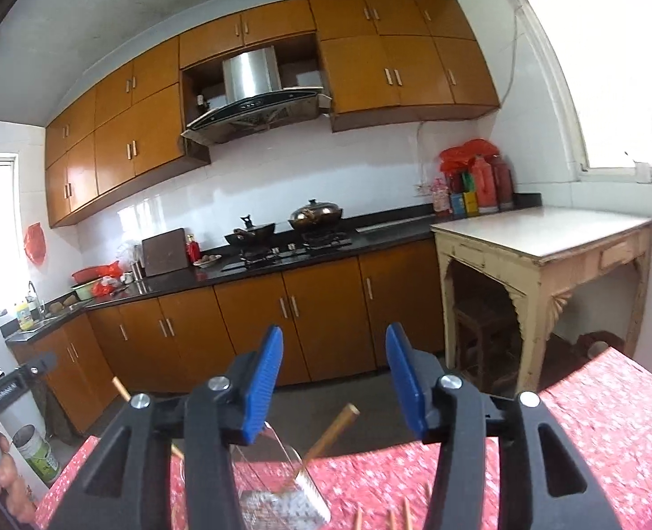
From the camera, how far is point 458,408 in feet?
0.206

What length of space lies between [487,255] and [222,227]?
5.303 ft

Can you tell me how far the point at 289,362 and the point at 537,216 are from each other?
1.426m

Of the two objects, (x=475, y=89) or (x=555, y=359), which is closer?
(x=555, y=359)

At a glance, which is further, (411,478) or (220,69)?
(220,69)

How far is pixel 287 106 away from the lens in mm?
1344

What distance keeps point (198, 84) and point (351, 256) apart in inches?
63.19

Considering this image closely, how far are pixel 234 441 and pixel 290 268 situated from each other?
4.060ft

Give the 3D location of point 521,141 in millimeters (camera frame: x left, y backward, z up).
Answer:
(-1178, -1230, 748)

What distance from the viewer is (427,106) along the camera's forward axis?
1327 mm

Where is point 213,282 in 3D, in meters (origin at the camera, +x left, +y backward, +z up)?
(0.564, -1.305, -0.090)

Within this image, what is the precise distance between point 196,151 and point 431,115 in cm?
153.3

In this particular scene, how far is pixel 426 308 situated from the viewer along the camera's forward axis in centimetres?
134.6

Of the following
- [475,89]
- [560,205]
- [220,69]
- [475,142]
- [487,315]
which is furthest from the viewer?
[475,142]

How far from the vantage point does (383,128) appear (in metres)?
1.675

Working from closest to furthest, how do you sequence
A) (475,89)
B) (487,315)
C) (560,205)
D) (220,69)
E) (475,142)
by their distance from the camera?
(487,315), (560,205), (475,89), (220,69), (475,142)

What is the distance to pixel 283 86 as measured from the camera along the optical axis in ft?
5.240

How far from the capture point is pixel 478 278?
125.4cm

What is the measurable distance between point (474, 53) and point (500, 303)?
1.588 metres

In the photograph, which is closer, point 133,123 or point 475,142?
point 133,123

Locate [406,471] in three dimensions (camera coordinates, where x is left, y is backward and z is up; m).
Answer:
(-0.109, -0.289, -0.287)

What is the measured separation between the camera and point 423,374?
0.081m

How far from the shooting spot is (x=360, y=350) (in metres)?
1.396
